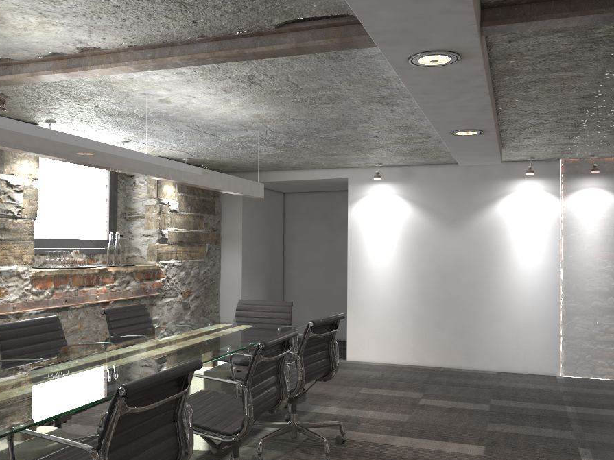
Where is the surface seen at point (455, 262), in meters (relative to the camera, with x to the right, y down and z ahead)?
(1.56, 0.35, 6.39)

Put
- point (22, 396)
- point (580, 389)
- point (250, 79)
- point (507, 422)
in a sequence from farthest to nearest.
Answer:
point (507, 422) > point (580, 389) > point (250, 79) > point (22, 396)

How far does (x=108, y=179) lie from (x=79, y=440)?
3.83 meters

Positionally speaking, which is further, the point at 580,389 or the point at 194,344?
the point at 580,389

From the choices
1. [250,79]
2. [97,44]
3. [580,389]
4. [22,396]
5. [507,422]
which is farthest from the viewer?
[507,422]

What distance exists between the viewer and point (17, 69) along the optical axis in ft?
9.74

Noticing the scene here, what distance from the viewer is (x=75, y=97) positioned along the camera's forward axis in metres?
3.65

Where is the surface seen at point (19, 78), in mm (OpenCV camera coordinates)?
(-1386, -731, 2925)

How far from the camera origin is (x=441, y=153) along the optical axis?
579 cm

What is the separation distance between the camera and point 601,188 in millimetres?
3119

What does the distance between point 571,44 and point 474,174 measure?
12.3ft

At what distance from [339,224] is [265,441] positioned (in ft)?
16.2

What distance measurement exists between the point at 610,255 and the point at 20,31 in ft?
9.04

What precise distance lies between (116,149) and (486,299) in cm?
449

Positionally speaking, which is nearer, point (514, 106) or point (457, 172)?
point (514, 106)

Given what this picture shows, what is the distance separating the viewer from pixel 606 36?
2.58 metres

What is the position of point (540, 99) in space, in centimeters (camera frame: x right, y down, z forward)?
(139, -78, 367)

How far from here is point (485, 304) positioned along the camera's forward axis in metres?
6.28

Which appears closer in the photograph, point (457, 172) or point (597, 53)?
point (597, 53)

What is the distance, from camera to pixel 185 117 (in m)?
4.22

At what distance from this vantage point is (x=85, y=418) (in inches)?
172

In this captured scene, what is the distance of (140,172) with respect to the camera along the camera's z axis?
10.2 feet

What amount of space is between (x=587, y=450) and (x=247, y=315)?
2.50m
